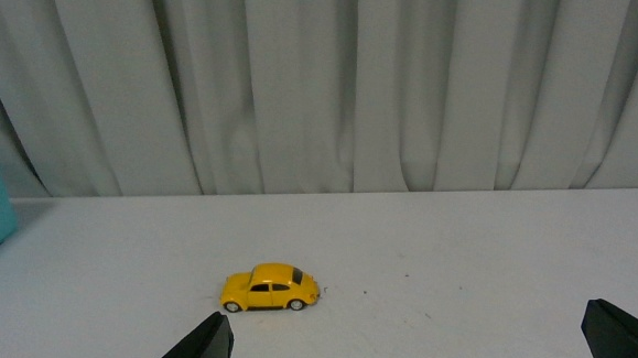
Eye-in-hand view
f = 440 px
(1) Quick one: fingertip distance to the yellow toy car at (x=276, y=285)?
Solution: 13.9 in in a straight line.
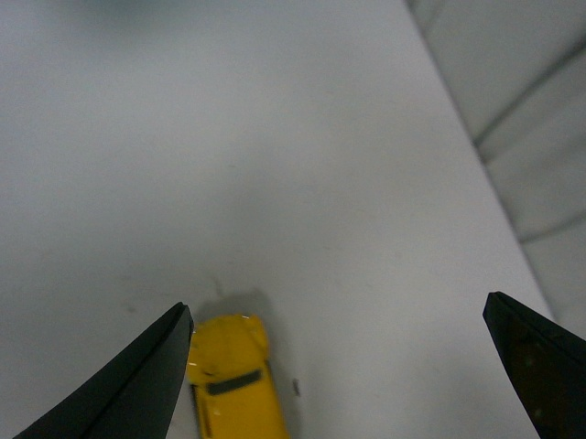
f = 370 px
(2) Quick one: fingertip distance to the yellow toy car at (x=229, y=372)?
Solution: 4.7 in in a straight line.
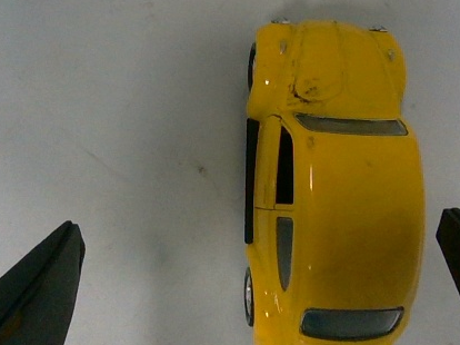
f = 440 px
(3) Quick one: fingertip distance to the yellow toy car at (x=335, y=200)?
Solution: 0.8 in in a straight line.
